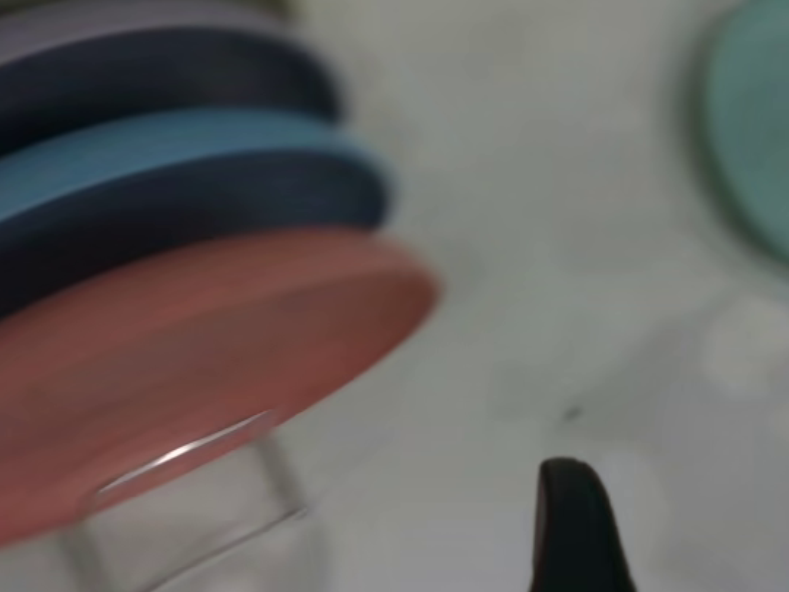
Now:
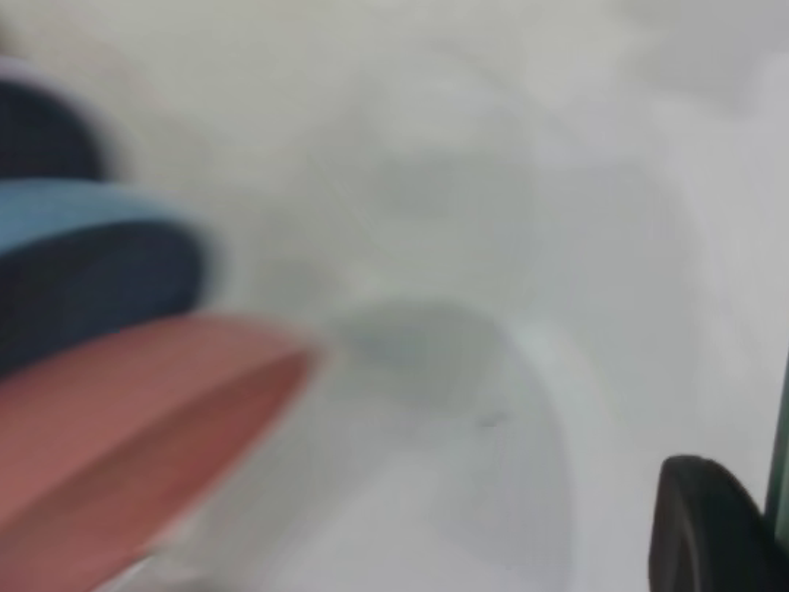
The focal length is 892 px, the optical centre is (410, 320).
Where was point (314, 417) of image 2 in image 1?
[416, 376]
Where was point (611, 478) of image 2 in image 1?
[664, 498]
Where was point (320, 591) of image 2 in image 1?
[388, 518]
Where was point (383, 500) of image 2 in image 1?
[457, 460]
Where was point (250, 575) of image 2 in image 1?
[335, 488]
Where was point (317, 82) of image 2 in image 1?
[484, 102]
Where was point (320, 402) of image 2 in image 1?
[423, 365]
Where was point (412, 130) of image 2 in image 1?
[556, 158]
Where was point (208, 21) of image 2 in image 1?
[405, 36]
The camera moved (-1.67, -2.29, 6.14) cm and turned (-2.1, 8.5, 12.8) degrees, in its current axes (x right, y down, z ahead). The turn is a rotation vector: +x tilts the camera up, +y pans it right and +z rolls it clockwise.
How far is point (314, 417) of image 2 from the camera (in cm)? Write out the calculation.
In image 1: (416, 376)
Lens distortion: small
Without the rotation = (416, 376) rotated by (2.1, -8.5, -12.8) degrees = (293, 356)
Disparity in y = 356 - 417 = -61 px
Pixels from centre = 356 - 320 = 36 px
Depth = (focal length * move down - pixels from centre * move ahead) / disparity = (892 * (-2.29) - 36 * 6.14) / (-61) = (-2042.68 - 221.04) / (-61) = -2263.72 / (-61) = 37.1 cm
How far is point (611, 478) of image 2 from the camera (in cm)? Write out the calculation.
In image 1: (664, 498)
Lens distortion: small
Without the rotation = (664, 498) rotated by (2.1, -8.5, -12.8) degrees = (554, 415)
Disparity in y = 415 - 478 = -63 px
Pixels from centre = 415 - 320 = 95 px
Depth = (focal length * move down - pixels from centre * move ahead) / disparity = (892 * (-2.29) - 95 * 6.14) / (-63) = (-2042.68 - 583.3) / (-63) = -2625.98 / (-63) = 41.7 cm
